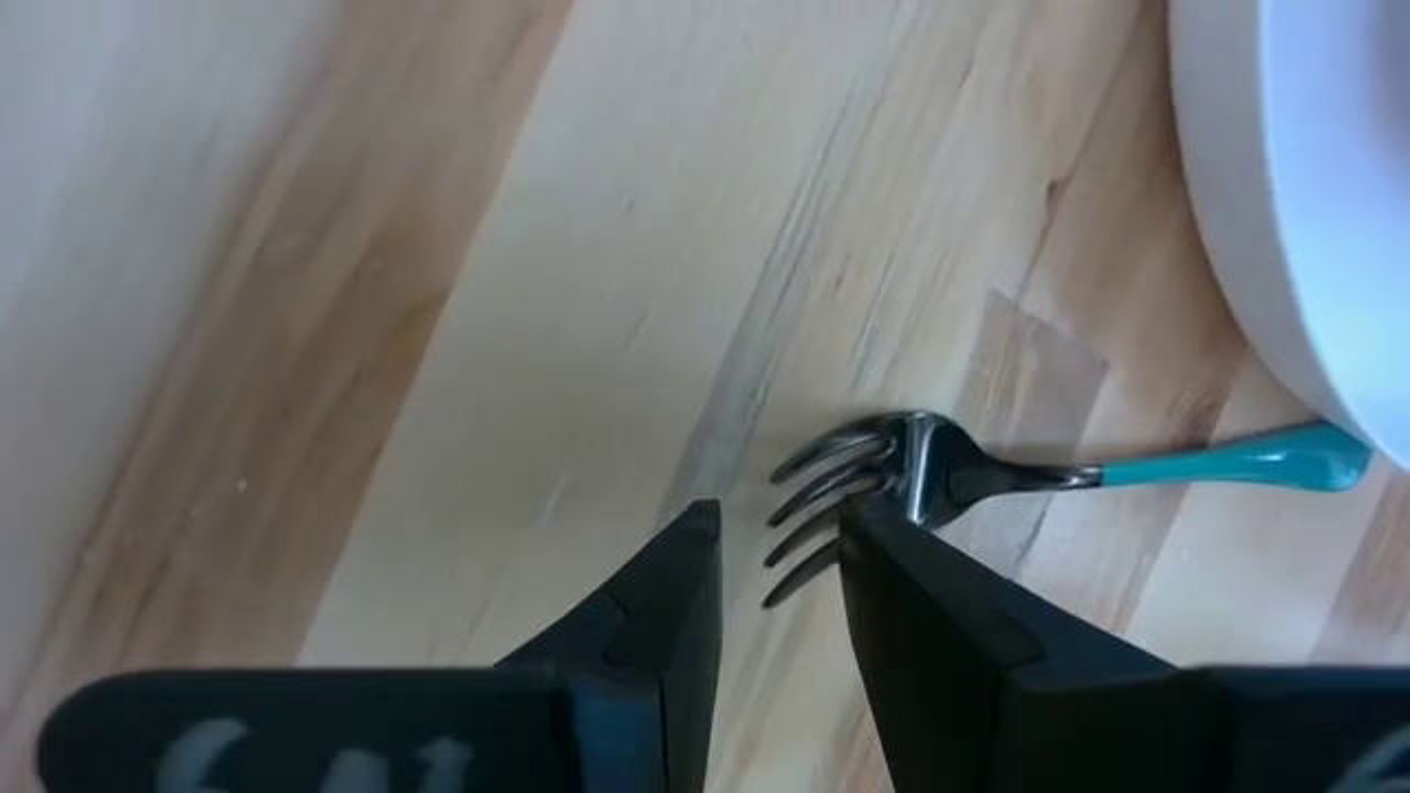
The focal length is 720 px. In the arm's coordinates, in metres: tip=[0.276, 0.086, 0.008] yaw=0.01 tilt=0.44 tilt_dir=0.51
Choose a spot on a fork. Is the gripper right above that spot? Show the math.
Fork: at (917, 461)
Spot straight below the gripper: (733, 501)
Gap right in the picture ≈ 0.038 m
Gap up in the picture ≈ 0.004 m
Picture right, in the arm's axes = (cos(yaw), sin(yaw)) = (cos(0.01), sin(0.01)) = (1.000, 0.010)
Picture up, in the arm's axes = (-sin(yaw), cos(yaw)) = (-0.010, 1.000)
Move = gap right × picture right + gap up × picture up = 0.038 × (1.000, 0.010) + 0.004 × (-0.010, 1.000) = (0.038, 0.004) m
Goal = tip + move = (0.276, 0.086) + (0.038, 0.004) = (0.314, 0.090) m
Length of the move = √(0.038² + 0.004²) = 0.038 m
Lined up (within 0.02 m)? 0.038 ≥ 0.02, so no
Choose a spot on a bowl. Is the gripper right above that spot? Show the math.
Bowl: at (1289, 67)
Spot straight below the gripper: (733, 501)
Gap right in the picture ≈ 0.135 m
Gap up in the picture ≈ 0.087 m
Picture right, in the arm's axes = (cos(yaw), sin(yaw)) = (cos(0.01), sin(0.01)) = (1.000, 0.010)
Picture up, in the arm's axes = (-sin(yaw), cos(yaw)) = (-0.010, 1.000)
Move = gap right × picture right + gap up × picture up = 0.135 × (1.000, 0.010) + 0.087 × (-0.010, 1.000) = (0.134, 0.088) m
Goal = tip + move = (0.276, 0.086) + (0.134, 0.088) = (0.410, 0.174) m
Length of the move = √(0.134² + 0.088²) = 0.160 m
Lined up (within 0.02 m)? 0.160 ≥ 0.02, so no
